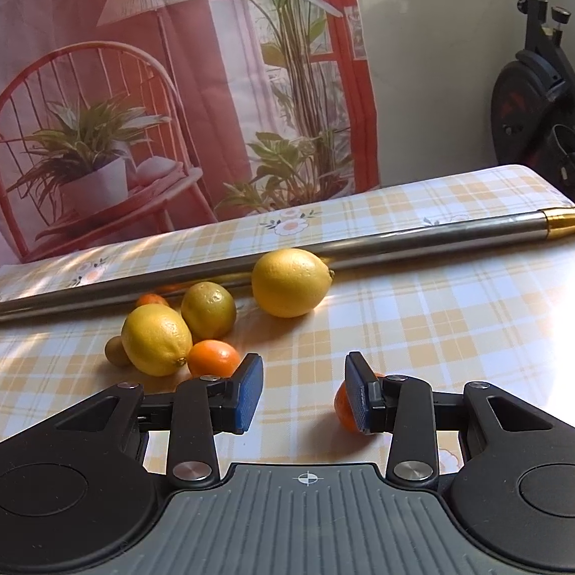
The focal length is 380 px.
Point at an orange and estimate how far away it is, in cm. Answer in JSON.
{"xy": [210, 356], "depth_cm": 25.6}
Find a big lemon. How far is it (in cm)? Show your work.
Pixel: (291, 281)
Edges: (262, 308), (315, 255)
Apparent span = √((315 − 262)² + (308 − 255)²) = 75 px
Real span ≈ 5.9 cm
Depth = focal length × real span ÷ apparent span = 380 × 5.9 ÷ 75 = 29.9 cm
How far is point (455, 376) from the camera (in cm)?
23.5
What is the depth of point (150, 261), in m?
0.436
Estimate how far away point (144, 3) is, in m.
0.518
